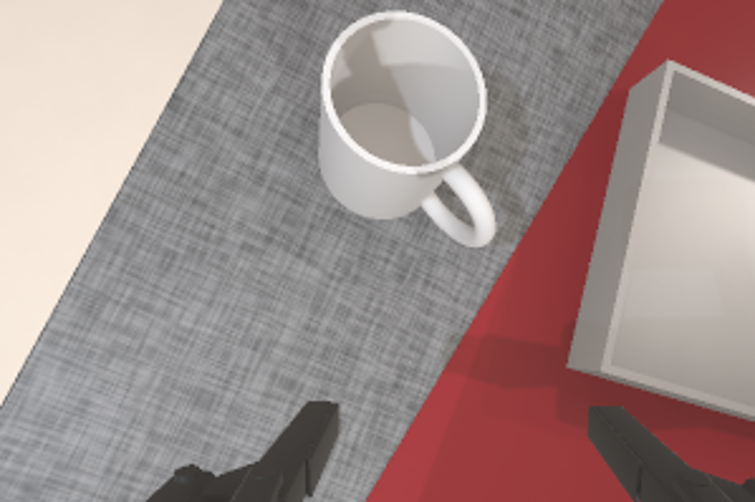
On which side, left or right, of the fingers is the mug?
left
Is the tray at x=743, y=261 within a radius of 10 cm around the gripper fingertips? True or false?
False.
Would a 30 cm advance of the TCP along its approach vector fall short of the mug? True or false?
False.
what sideways move puts the gripper in line with the surface at x=483, y=16 in cm? Round it. Leave out the unit. Count right as positive.
+2
